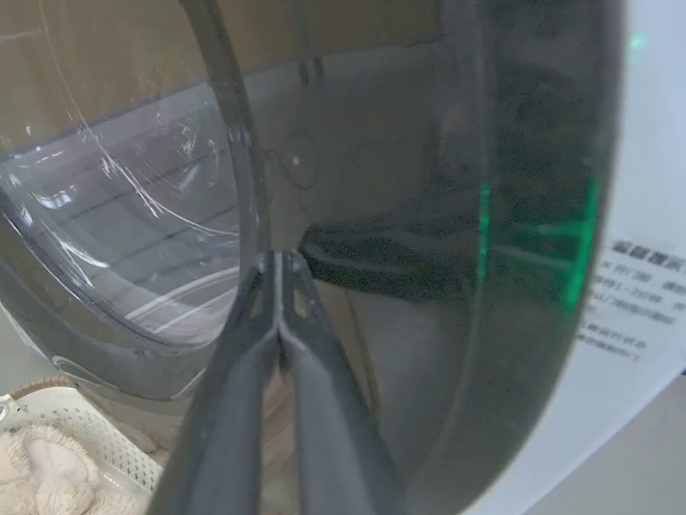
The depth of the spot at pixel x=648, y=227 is 13.9 centimeters.
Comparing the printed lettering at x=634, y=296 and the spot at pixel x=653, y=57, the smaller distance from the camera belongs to the spot at pixel x=653, y=57.
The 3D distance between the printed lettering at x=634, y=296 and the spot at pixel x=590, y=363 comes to 3.6 centimeters.
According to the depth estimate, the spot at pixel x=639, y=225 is 14.0 centimeters from the camera.
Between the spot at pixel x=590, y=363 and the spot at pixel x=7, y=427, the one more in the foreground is the spot at pixel x=590, y=363.
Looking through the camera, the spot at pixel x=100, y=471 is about 42.7 centimeters away.
